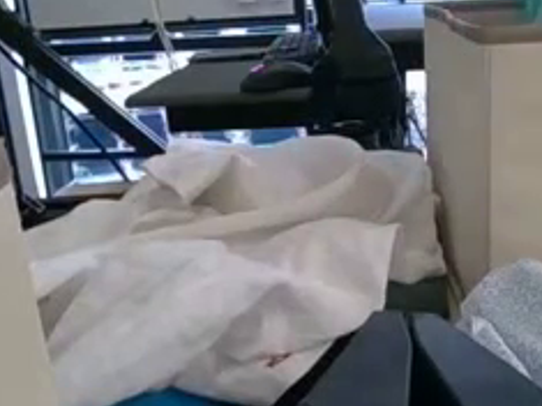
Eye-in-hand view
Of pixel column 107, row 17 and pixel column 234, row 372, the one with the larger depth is pixel column 107, row 17.
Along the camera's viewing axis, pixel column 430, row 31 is 59.2 centimetres out.
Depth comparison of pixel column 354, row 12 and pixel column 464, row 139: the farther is pixel column 354, row 12.
